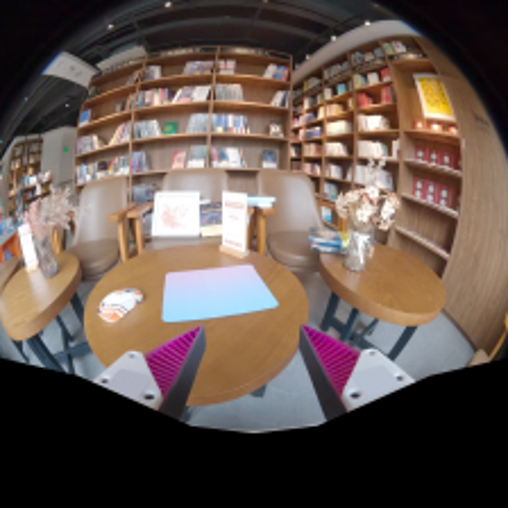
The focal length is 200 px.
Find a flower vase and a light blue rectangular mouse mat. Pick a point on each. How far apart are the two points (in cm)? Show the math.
Flower vase: at (359, 232), depth ≈ 56.5 cm
Light blue rectangular mouse mat: at (221, 291), depth ≈ 47.7 cm
Gap in the image plane ≈ 44.4 cm
Depth gap = 56.5 - 47.7 = 8.8 cm
Distance = √(gap in the image plane² + depth gap²) = √(44.4² + 8.8²) = 45.3 cm
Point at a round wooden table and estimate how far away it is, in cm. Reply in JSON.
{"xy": [255, 345], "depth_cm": 33.2}
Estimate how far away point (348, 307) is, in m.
1.241
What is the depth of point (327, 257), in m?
0.703
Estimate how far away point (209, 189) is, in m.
1.190
